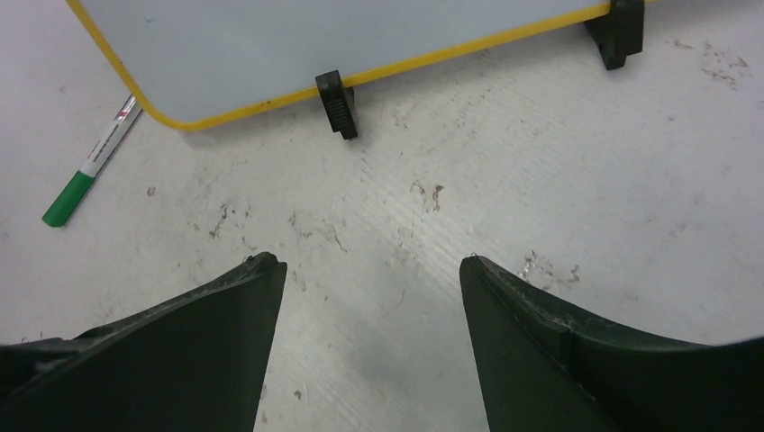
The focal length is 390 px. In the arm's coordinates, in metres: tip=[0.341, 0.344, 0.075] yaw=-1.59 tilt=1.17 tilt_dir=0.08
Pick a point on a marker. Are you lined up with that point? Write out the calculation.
Marker: pixel (65, 204)
Going straight down, the gripper lands at: (400, 281)
Offset right in the picture ≈ -0.232 m
Offset up in the picture ≈ 0.060 m
Picture right, in the arm's axes = (cos(yaw), sin(yaw)) = (cos(-1.59), sin(-1.59)) = (-0.019, -1.000)
Picture up, in the arm's axes = (-sin(yaw), cos(yaw)) = (1.000, -0.019)
Move = offset right × picture right + offset up × picture up = -0.232 × (-0.019, -1.000) + 0.060 × (1.000, -0.019) = (0.064, 0.231) m
New position = tip + move = (0.341, 0.344) + (0.064, 0.231) = (0.405, 0.575) m
Length of the move = √(0.064² + 0.231²) = 0.240 m
Lined up (within 0.02 m)? 0.240 ≥ 0.02, so no
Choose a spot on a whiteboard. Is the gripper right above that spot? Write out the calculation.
Whiteboard: pixel (215, 60)
Going straight down, the gripper lands at: (400, 281)
Offset right in the picture ≈ -0.091 m
Offset up in the picture ≈ 0.118 m
Picture right, in the arm's axes = (cos(yaw), sin(yaw)) = (cos(-1.59), sin(-1.59)) = (-0.019, -1.000)
Picture up, in the arm's axes = (-sin(yaw), cos(yaw)) = (1.000, -0.019)
Move = offset right × picture right + offset up × picture up = -0.091 × (-0.019, -1.000) + 0.118 × (1.000, -0.019) = (0.120, 0.089) m
New position = tip + move = (0.341, 0.344) + (0.120, 0.089) = (0.461, 0.433) m
Length of the move = √(0.120² + 0.089²) = 0.149 m
Lined up (within 0.02 m)? 0.149 ≥ 0.02, so no
